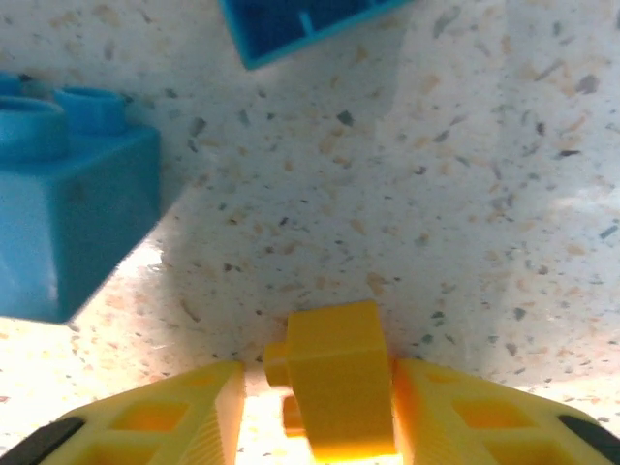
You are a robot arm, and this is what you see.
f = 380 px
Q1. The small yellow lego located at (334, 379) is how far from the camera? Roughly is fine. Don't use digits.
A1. seven centimetres

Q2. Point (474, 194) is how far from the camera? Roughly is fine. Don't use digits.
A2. seven centimetres

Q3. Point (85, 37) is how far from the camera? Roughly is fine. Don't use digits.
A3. six centimetres

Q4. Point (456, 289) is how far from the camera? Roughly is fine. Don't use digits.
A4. eight centimetres

